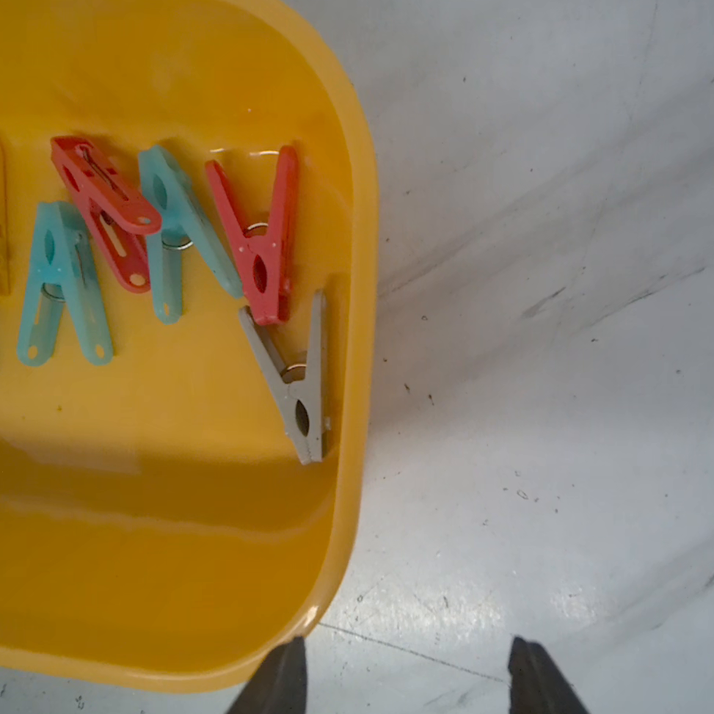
If every pixel's x were replaced by width minus x, which side would the shallow yellow plastic tub @ (90, 522) land on, left or right?
right
To get the shallow yellow plastic tub @ (90, 522) more centred, should the arm rotate the camera a bit left?
yes
Swinging the camera left or right: which one points it more away from the red clothespin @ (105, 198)?
right
